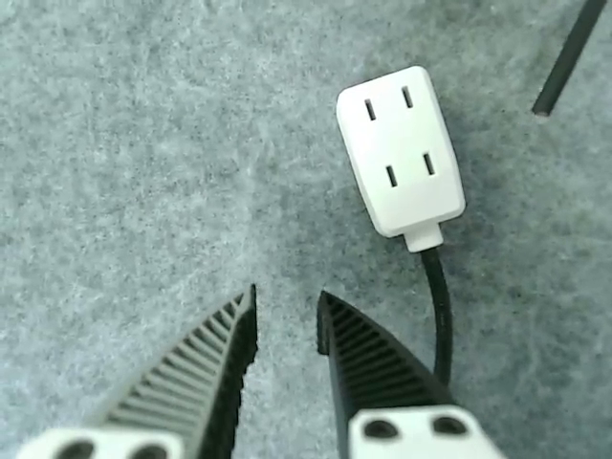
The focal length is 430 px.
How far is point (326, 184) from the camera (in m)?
0.141
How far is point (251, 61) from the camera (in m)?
0.142
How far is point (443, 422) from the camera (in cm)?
7.5
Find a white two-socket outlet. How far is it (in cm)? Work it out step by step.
Location: (400, 150)
Edge pixels: (377, 79), (430, 245)
Size in pixels = sqrt((430 - 377)^2 + (245 - 79)^2) = 174 px
Physical size ≈ 5.1 cm
Depth = focal length * physical size / size in pixels = 430 * 5.1 / 174 = 12.6 cm
